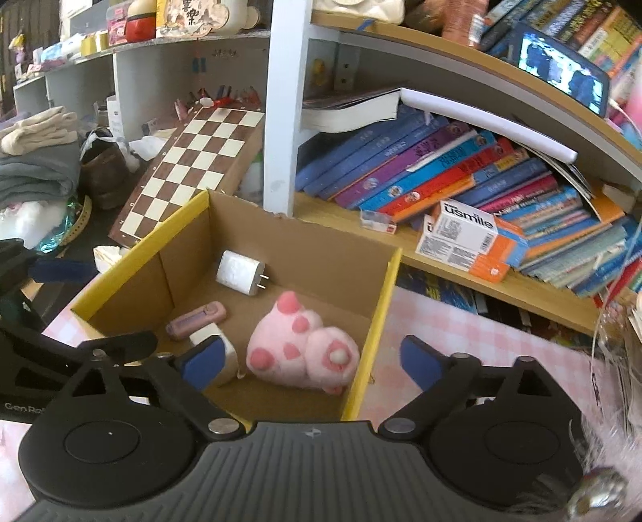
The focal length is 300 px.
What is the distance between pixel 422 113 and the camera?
348 millimetres

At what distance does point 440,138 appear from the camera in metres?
0.355

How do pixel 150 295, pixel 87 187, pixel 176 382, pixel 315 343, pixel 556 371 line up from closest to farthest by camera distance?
pixel 176 382 < pixel 315 343 < pixel 150 295 < pixel 556 371 < pixel 87 187

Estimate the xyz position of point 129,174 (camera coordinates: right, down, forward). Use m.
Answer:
(-0.297, -0.153, 0.407)

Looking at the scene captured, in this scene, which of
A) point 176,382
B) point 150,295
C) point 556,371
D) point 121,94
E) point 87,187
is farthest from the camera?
point 121,94

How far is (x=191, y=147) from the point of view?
1.337ft

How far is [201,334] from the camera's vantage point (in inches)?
10.53

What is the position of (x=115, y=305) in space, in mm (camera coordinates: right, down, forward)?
(-187, 36, 241)

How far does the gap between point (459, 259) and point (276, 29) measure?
0.384m

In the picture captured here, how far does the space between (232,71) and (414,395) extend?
734mm

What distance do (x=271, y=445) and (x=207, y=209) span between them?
34.1 centimetres

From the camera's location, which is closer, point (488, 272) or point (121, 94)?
point (488, 272)

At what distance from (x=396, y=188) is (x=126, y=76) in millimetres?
584

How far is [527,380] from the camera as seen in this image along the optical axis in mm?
72

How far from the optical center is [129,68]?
436 millimetres

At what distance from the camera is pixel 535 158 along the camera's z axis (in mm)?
311

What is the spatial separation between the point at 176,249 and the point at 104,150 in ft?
0.840

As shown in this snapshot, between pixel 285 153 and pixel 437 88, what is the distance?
13.32 inches

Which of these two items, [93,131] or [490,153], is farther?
[93,131]

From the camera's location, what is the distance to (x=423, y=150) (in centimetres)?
37.3

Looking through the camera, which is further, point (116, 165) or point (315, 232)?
point (116, 165)

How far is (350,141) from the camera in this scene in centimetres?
41.0

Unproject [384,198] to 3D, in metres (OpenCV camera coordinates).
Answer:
(0.111, -0.105, 0.440)
